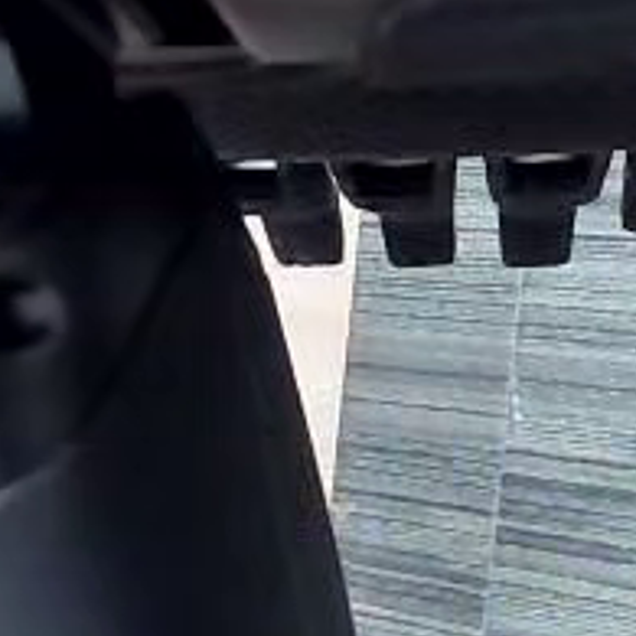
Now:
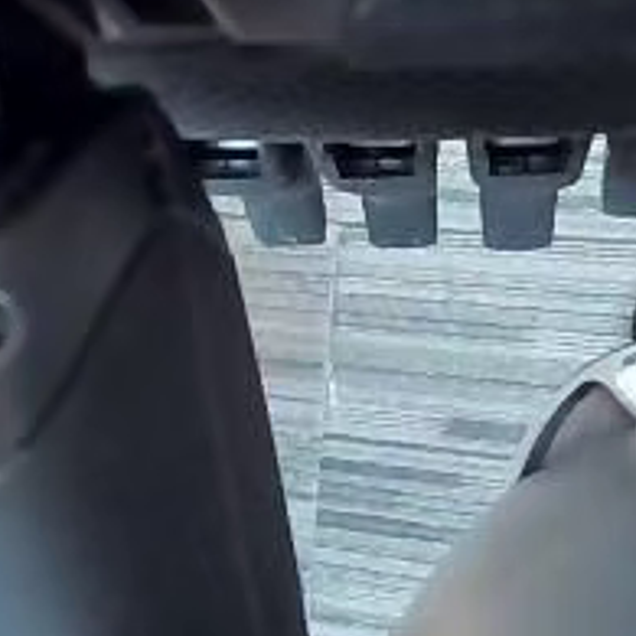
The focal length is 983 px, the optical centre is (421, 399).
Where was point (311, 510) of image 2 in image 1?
[491, 526]
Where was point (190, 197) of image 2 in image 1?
on the gripper
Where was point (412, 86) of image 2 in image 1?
on the gripper
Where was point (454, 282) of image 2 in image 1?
out of view
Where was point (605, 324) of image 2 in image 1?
out of view
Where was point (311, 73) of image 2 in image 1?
on the gripper
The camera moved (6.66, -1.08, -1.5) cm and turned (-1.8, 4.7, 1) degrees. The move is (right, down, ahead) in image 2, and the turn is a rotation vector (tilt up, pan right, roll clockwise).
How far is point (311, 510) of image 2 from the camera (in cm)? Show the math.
In image 1: (491, 526)
Lens distortion: small
Corrected for the turn = (491, 526) rotated by (1.8, -4.7, -1) degrees = (412, 494)
Parallax in x = 412 - 311 = 101 px
Pixels from centre = 412 - 421 = -9 px
Depth = (focal length * move right - pixels from centre * move ahead) / parallax = (983 * 6.66 - (-9) * (-1.5)) / 101 = (6546.78 - 13.5) / 101 = 6533.28 / 101 = 64.7 cm
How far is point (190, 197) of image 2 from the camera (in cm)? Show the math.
In image 1: it moves with the camera, so can't triangulate
Depth ~ 6.1 cm
